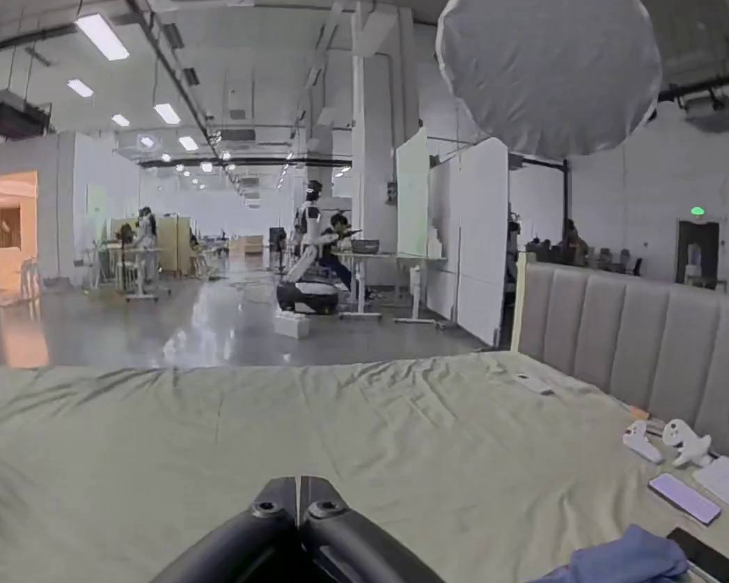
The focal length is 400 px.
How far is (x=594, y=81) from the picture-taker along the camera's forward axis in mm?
1170

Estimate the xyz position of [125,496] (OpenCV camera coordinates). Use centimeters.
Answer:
(-37.2, 33.3, 49.7)

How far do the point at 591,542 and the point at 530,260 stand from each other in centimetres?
114.0

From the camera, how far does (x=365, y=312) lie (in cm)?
447.9

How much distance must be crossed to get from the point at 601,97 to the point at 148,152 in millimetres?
8015

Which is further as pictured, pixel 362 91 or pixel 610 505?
pixel 362 91

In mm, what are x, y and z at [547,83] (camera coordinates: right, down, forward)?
(700, -756, 1257)

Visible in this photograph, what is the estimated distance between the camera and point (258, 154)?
7656mm

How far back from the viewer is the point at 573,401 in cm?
101.3

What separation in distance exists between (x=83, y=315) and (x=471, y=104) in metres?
4.68

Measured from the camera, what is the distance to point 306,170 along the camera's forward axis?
7.68 m

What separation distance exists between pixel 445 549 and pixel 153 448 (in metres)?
0.57

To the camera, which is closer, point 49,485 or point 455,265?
point 49,485

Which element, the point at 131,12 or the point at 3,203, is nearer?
the point at 131,12

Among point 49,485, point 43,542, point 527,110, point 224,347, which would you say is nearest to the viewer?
point 43,542

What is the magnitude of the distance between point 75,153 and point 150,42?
2.94 m

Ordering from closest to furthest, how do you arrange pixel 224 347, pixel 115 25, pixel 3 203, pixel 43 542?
pixel 43 542, pixel 224 347, pixel 115 25, pixel 3 203

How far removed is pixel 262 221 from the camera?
24.994ft

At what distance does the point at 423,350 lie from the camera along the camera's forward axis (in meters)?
3.27

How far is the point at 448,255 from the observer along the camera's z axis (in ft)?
13.84

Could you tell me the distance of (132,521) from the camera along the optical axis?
17.57 inches

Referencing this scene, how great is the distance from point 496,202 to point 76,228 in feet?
21.85

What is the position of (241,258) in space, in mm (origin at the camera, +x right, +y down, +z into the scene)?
(-2326, -655, 7298)
